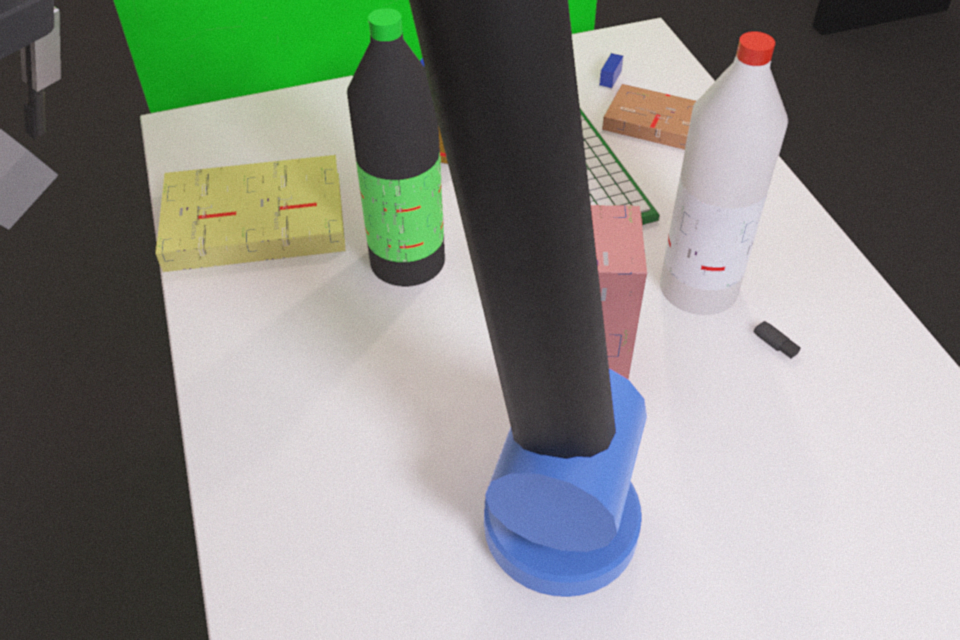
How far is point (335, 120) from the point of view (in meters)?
1.27

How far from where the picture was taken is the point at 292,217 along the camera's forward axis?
43.00 inches

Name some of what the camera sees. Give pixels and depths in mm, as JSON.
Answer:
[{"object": "book", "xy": [250, 213], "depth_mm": 1098}]

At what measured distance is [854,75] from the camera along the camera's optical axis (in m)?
2.87

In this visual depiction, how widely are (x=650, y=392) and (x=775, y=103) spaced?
1.003 ft

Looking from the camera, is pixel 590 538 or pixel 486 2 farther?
pixel 590 538

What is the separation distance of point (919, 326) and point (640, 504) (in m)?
0.41

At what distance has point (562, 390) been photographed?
2.124 ft

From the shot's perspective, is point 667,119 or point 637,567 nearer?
point 637,567

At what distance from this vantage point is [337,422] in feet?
3.06

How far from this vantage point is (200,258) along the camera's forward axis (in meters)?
1.07

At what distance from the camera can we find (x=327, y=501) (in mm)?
874

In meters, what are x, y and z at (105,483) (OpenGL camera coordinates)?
(-0.772, -0.337, -1.927)

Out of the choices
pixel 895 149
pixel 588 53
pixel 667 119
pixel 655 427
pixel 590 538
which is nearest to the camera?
pixel 590 538

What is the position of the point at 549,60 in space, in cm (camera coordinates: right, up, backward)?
(3.6, 13.3, -47.9)

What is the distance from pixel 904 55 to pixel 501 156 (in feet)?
9.41

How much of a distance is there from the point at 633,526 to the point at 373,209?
420mm

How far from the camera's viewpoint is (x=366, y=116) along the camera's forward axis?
0.89 m
